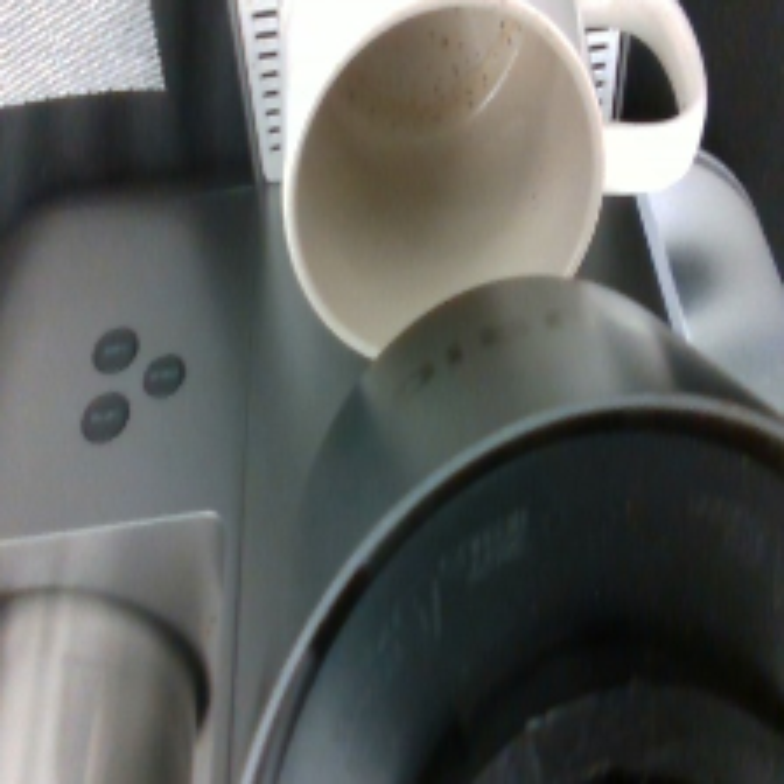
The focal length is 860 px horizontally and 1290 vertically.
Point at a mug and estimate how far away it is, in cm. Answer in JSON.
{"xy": [435, 152], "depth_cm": 33.0}
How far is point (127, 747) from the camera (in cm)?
28.6
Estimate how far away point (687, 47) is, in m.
0.278
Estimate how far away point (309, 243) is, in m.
0.268
